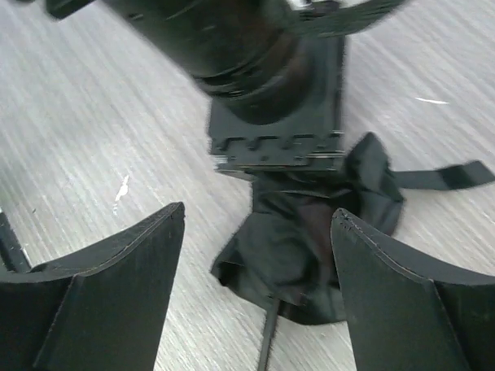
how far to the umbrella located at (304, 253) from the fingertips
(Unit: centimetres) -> It's 7.5cm.
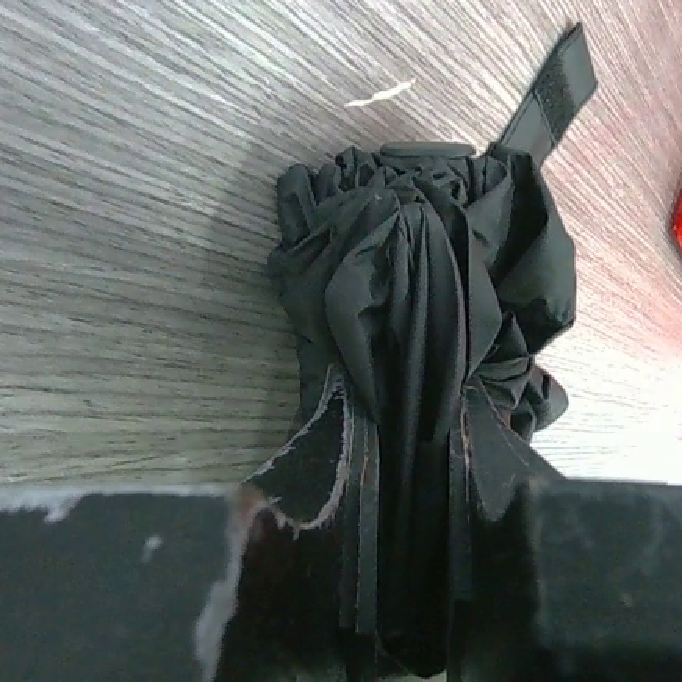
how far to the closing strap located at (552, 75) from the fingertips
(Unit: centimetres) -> It's 12.9cm.
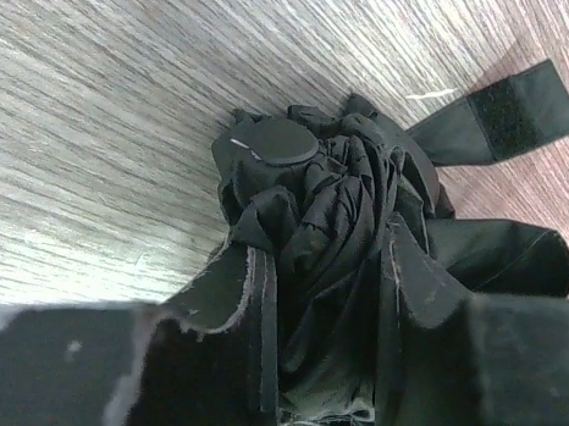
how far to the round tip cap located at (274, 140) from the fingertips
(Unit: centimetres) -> It's 3.8cm.
